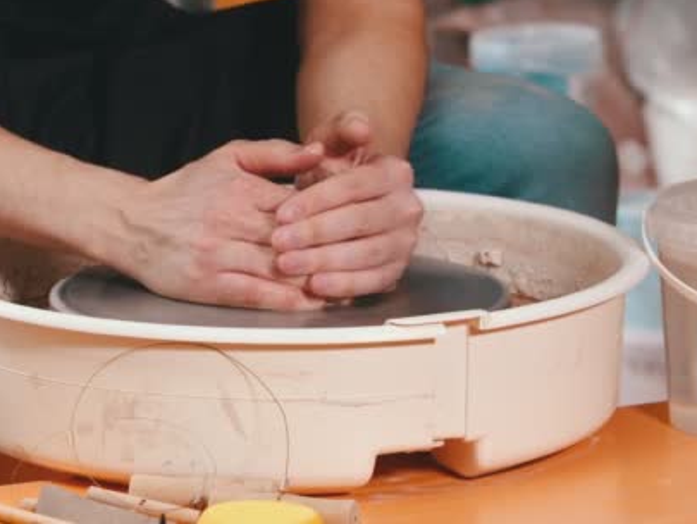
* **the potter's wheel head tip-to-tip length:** 0.33 m
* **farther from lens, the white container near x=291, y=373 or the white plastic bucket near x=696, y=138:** the white plastic bucket
